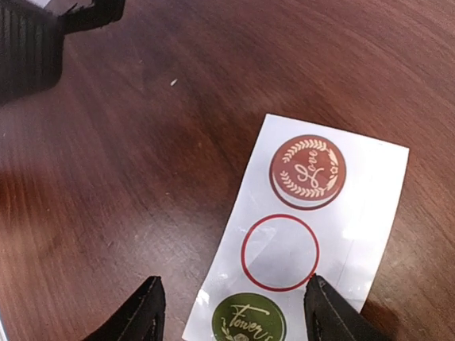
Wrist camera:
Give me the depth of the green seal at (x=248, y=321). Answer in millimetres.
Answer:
99
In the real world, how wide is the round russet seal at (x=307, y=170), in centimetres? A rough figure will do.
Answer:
3
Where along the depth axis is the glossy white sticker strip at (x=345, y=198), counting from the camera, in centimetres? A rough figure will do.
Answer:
10
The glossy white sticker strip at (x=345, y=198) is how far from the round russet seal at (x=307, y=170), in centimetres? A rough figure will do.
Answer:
2
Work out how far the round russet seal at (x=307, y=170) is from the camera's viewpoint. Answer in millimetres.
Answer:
111
